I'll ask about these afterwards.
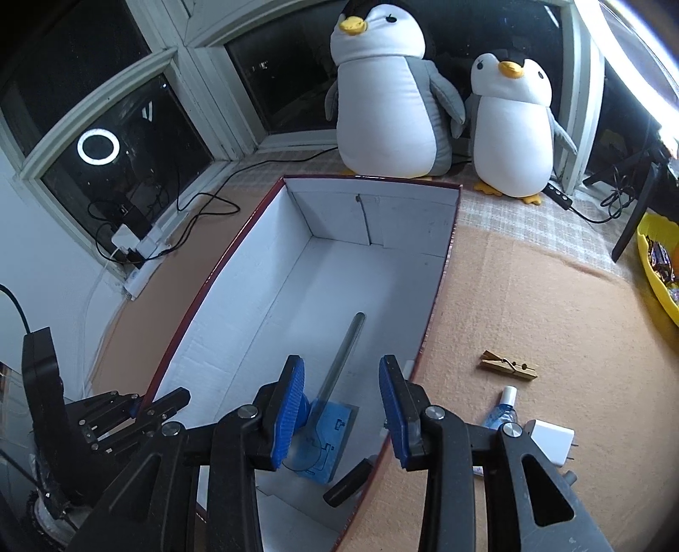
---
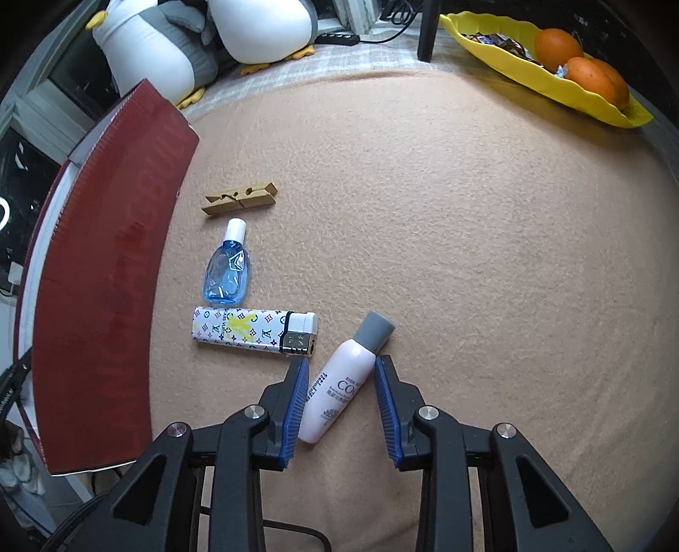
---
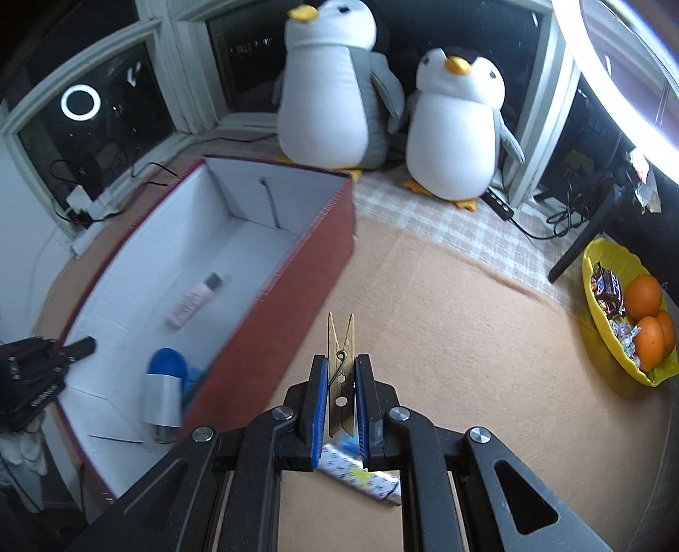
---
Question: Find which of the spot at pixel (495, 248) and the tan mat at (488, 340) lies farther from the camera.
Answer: The spot at pixel (495, 248)

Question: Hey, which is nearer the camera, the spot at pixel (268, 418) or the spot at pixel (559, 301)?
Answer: The spot at pixel (268, 418)

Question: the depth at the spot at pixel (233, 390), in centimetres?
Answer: Approximately 14.5 centimeters

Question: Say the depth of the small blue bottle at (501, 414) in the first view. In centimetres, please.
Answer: Approximately 17.4 centimeters

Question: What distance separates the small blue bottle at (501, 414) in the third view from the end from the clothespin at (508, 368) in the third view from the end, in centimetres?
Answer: Approximately 4.2 centimeters

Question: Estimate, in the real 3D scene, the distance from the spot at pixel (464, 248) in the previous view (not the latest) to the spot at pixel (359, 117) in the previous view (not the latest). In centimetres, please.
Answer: Approximately 13.5 centimeters

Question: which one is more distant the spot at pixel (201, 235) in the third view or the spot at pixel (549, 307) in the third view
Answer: The spot at pixel (201, 235) in the third view

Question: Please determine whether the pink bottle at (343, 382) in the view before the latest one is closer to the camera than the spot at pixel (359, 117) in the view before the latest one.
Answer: Yes

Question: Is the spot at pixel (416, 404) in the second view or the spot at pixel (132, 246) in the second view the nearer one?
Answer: The spot at pixel (416, 404) in the second view

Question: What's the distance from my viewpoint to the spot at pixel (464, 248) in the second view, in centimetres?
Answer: Approximately 13.5 centimeters

